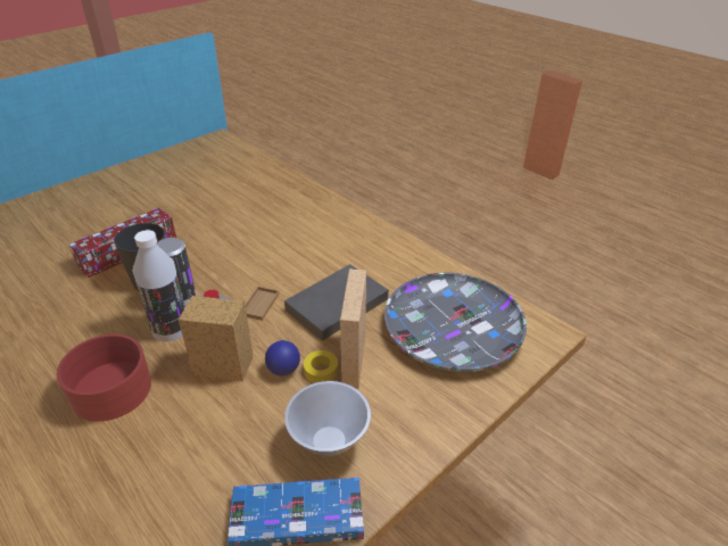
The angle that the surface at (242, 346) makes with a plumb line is 1 deg.
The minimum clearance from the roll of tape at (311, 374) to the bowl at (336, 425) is 6.4cm.
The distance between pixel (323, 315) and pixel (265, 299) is 13.4cm.
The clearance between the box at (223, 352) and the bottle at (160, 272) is 5.8cm.
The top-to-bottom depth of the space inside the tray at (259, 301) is 0.8cm.
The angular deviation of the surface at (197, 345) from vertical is 0 deg.
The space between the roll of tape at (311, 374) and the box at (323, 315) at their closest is 4.0cm.
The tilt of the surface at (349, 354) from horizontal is 90 deg.
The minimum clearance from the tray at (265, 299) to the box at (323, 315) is 2.8cm.
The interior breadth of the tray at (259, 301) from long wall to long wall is 4.0cm.
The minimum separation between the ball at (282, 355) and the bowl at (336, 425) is 7.8cm.
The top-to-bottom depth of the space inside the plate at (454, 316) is 2.5cm.
